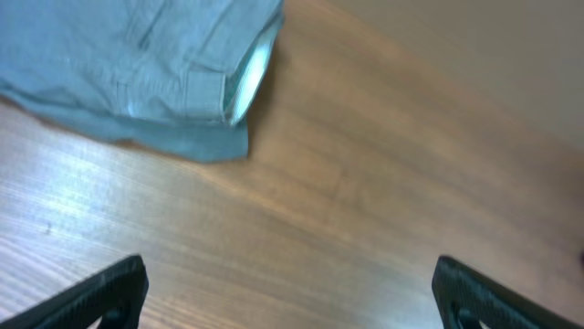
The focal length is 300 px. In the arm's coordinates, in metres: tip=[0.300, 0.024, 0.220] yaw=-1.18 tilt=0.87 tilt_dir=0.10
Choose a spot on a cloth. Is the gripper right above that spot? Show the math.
Cloth: at (137, 69)
Where the gripper would land: (217, 275)
Offset right in the picture ≈ -0.100 m
Offset up in the picture ≈ 0.184 m
Picture right, in the arm's axes = (cos(yaw), sin(yaw)) = (cos(-1.18), sin(-1.18)) = (0.381, -0.925)
Picture up, in the arm's axes = (-sin(yaw), cos(yaw)) = (0.925, 0.381)
Move = offset right · picture right + offset up · picture up = -0.100 · (0.381, -0.925) + 0.184 · (0.925, 0.381) = (0.132, 0.163) m
Target = tip + move = (0.300, 0.024) + (0.132, 0.163) = (0.432, 0.187) m
Length of the move = √(0.132² + 0.163²) = 0.210 m
Lined up (within 0.02 m)? 0.210 ≥ 0.02, so no
